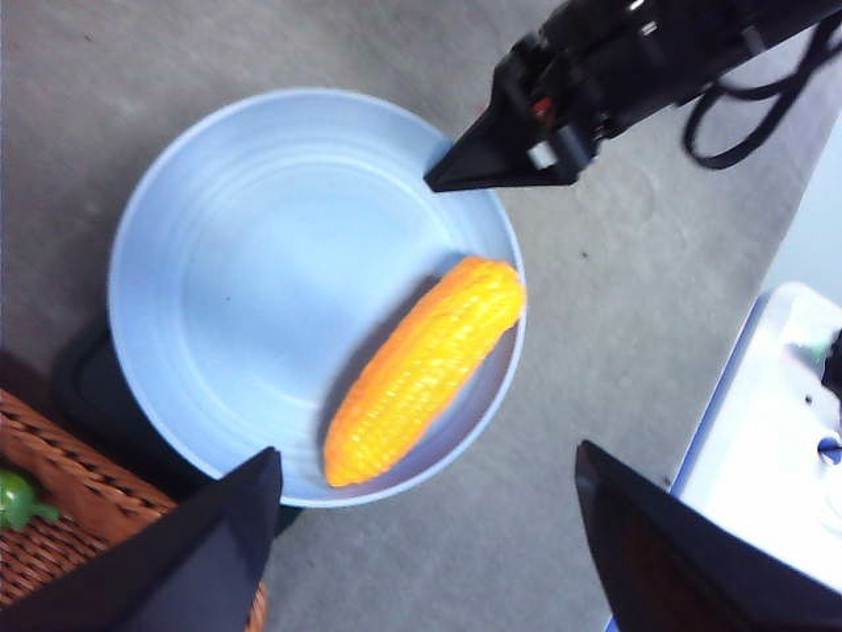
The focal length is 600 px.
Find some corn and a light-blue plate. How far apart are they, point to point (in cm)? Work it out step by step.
Corn: at (440, 342), depth ≈ 32.9 cm
Light-blue plate: at (284, 231), depth ≈ 36.4 cm
Gap in the image plane ≈ 11.5 cm
Depth gap = 36.4 − 32.9 = 3.5 cm
Straight-line distance = √(gap in the image plane² + depth gap²) = √(11.5² + 3.5²) = 12.0 cm
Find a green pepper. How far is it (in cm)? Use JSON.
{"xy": [19, 500], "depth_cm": 29.3}
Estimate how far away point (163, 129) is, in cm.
40.4
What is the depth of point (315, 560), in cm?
34.8
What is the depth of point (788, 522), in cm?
40.8
